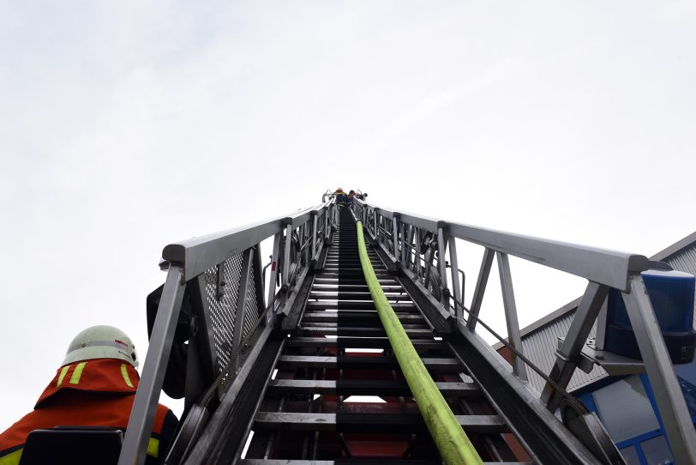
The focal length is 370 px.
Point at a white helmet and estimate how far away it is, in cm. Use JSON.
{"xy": [101, 346], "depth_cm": 118.3}
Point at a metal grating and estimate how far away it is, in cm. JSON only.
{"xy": [223, 308], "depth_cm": 122.3}
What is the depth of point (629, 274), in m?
0.869
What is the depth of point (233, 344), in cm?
128.1
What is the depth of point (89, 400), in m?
1.039
